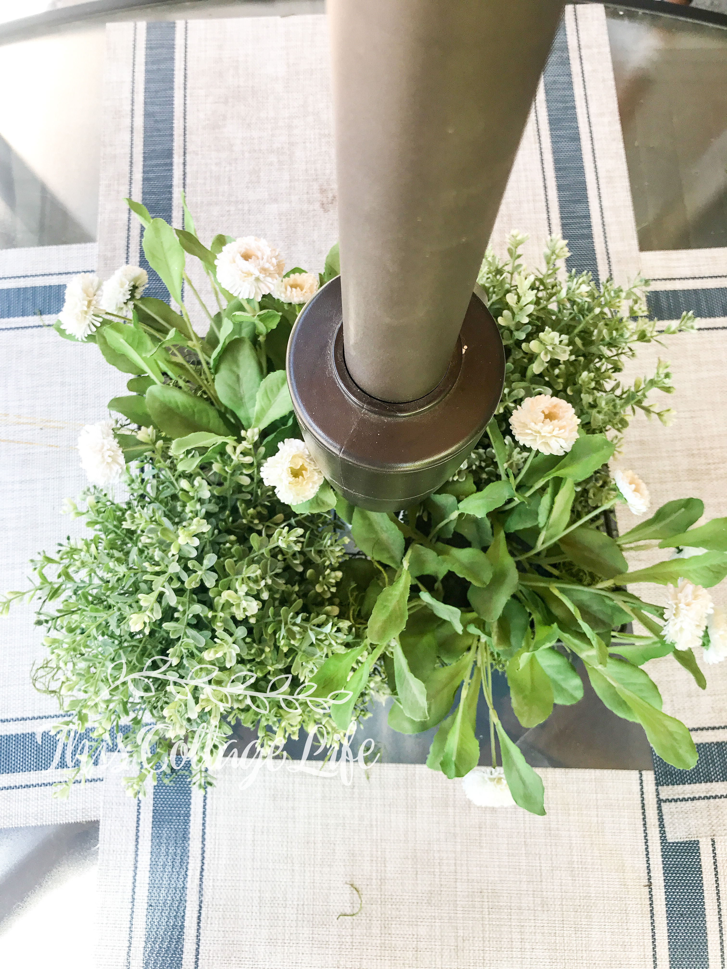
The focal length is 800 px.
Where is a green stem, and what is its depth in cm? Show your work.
Location: (567, 530)
Edge pixels: (516, 561), (617, 499)
Size in the image = sqrt((617 - 516)^2 + (561 - 499)^2) = 119 px
True size ≈ 6.1 cm
Distance = focal length * true size / size in the image = 800 * 6.1 / 119 = 41.0 cm
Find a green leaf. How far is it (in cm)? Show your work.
Location: (462, 735)
Edge pixels: (453, 777), (478, 667)
Size in the image = sqrt((478 - 453)^2 + (777 - 667)^2) = 113 px
True size ≈ 6.0 cm
Distance = focal length * true size / size in the image = 800 * 6.0 / 113 = 42.5 cm
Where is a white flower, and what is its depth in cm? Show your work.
Location: (686, 614)
Edge pixels: (681, 648), (690, 582)
Size in the image = sqrt((690 - 681)^2 + (648 - 582)^2) = 67 px
True size ≈ 3.2 cm
Distance = focal length * true size / size in the image = 800 * 3.2 / 67 = 38.2 cm
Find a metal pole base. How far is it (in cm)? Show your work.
Location: (386, 429)
Edge pixels: (293, 398), (489, 419)
Size in the image = sqrt((489 - 293)^2 + (419 - 398)^2) = 197 px
True size ≈ 6.8 cm
Distance = focal length * true size / size in the image = 800 * 6.8 / 197 = 27.6 cm
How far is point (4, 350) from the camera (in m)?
0.592
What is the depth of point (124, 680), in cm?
39.9
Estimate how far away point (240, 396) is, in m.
0.417
